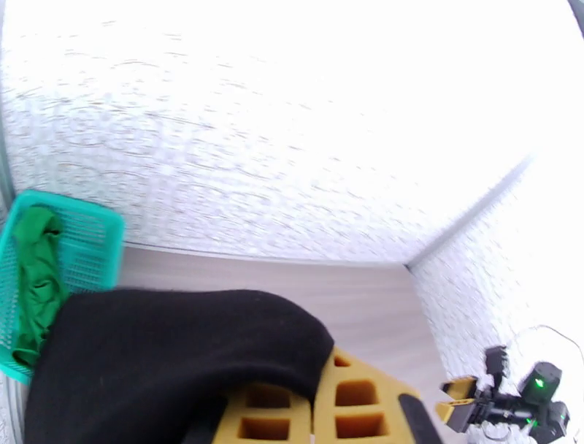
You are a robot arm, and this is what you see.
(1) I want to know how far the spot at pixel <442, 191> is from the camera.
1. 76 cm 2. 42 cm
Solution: 1. 76 cm
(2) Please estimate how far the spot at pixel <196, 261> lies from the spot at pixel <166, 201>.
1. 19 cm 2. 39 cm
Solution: 1. 19 cm
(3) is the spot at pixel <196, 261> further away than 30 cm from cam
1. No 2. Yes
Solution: 2. Yes
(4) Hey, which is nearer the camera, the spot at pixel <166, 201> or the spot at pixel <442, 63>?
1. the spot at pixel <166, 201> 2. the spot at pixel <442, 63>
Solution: 2. the spot at pixel <442, 63>
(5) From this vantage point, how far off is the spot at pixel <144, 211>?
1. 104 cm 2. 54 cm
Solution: 2. 54 cm
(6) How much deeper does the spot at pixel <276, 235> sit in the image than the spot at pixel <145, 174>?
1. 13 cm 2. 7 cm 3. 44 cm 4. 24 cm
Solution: 4. 24 cm
